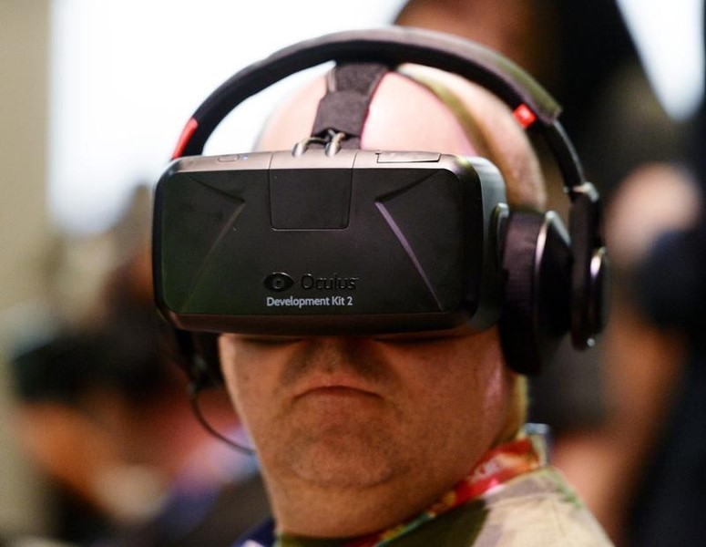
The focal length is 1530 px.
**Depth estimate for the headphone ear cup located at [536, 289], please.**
34 inches

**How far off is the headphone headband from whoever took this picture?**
35 inches

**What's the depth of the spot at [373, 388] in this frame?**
33 inches

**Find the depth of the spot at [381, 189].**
31 inches

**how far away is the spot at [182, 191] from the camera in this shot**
32 inches

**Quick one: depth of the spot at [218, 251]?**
32 inches

